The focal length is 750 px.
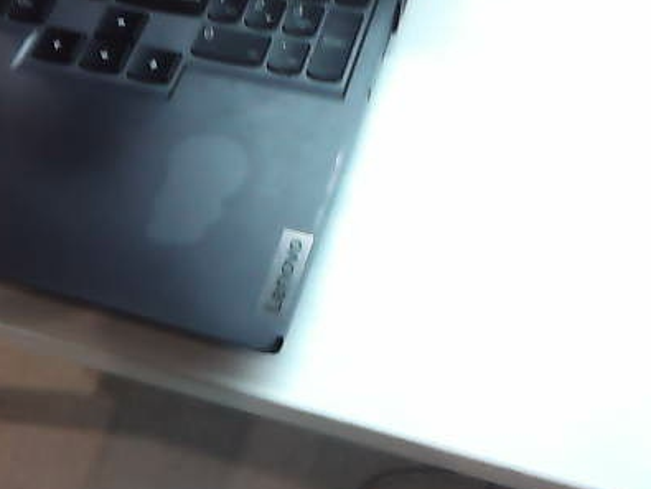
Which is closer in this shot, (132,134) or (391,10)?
(132,134)

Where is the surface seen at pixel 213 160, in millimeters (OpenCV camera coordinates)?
(-39, -30, 261)

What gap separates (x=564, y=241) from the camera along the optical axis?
25.9 centimetres

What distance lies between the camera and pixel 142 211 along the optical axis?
0.253 metres

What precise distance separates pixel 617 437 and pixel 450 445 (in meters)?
0.049

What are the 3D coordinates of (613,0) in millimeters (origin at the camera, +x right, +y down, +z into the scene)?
(115, -98, 305)

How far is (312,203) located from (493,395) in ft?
0.275

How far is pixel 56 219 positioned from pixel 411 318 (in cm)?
12.5

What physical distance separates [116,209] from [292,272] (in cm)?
6.6

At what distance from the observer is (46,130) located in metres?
0.270

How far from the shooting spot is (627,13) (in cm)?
30.2

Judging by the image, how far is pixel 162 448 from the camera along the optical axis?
0.973 m

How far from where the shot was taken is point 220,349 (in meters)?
0.248

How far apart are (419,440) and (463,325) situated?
4.0cm

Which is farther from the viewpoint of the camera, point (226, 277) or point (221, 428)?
point (221, 428)

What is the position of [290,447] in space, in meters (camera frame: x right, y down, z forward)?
(-0.045, 0.258, 0.964)

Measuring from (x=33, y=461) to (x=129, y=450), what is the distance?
0.128m

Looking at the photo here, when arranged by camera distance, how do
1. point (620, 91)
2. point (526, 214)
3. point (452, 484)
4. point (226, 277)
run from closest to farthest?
point (226, 277) < point (526, 214) < point (620, 91) < point (452, 484)

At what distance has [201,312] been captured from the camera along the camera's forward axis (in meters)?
0.235

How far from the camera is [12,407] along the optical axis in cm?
100.8

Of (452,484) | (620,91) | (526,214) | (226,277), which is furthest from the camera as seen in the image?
(452,484)

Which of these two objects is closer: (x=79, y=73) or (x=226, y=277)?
(x=226, y=277)

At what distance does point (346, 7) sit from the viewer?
289mm
